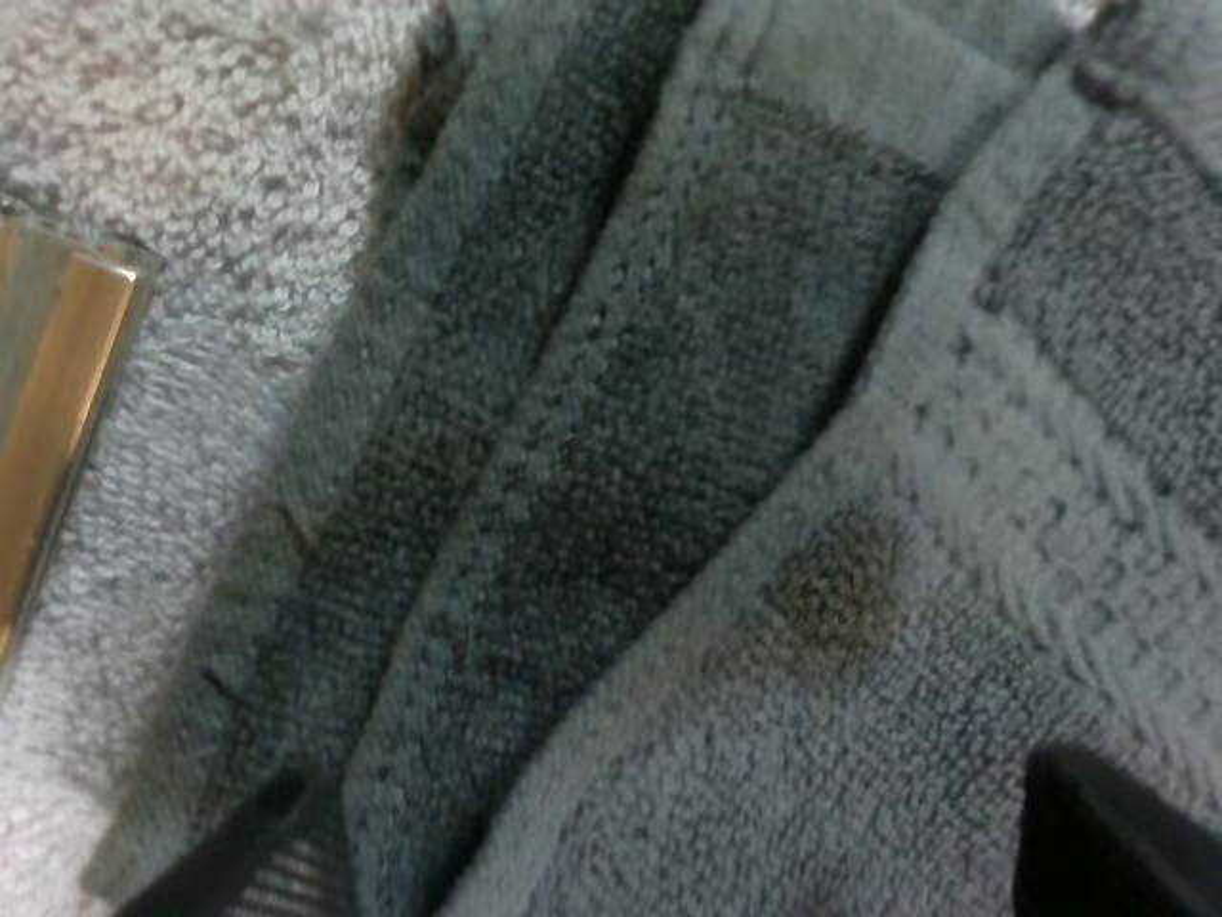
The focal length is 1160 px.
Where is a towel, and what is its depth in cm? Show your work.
Pixel: (812, 132)
Endpoints: (543, 360), (764, 495)
Size in the image = √((764 − 543)² + (495 − 360)²) = 259 px
Physical size ≈ 3.3 cm
Depth = focal length × physical size / size in the image = 1160 × 3.3 / 259 = 14.8 cm
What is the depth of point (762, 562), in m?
0.146
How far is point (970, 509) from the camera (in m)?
0.147
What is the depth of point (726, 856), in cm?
14.5
